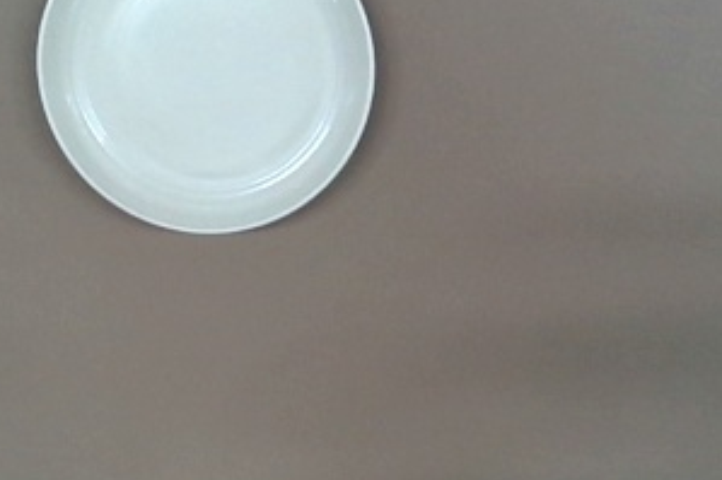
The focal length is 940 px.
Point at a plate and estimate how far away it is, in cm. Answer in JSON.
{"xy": [204, 54], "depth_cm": 57.1}
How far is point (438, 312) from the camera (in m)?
0.619
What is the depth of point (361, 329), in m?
0.621
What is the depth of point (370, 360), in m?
0.627
